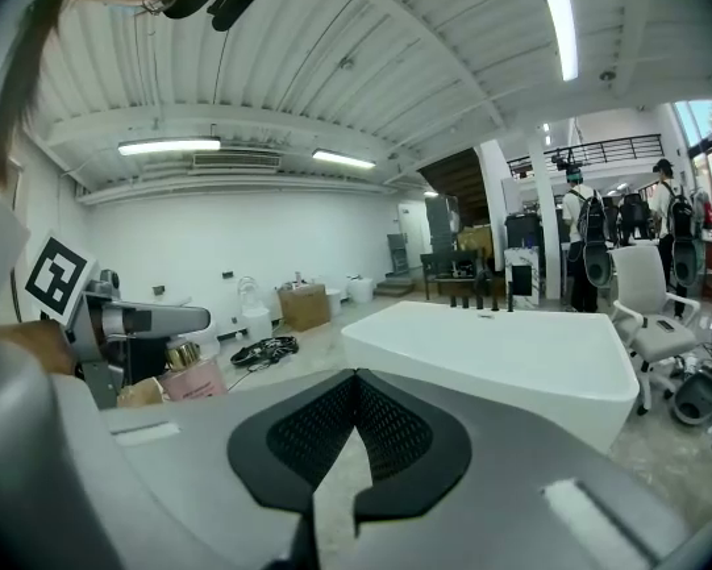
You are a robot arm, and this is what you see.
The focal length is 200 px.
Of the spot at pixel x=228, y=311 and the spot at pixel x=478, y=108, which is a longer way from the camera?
the spot at pixel x=228, y=311

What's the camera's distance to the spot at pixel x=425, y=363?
0.78 metres

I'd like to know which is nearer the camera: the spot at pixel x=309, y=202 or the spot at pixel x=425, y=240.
the spot at pixel x=309, y=202

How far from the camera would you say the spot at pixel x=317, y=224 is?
3.87 metres

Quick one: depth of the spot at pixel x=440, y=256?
3.08 metres

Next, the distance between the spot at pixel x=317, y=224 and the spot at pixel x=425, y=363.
3.62 metres

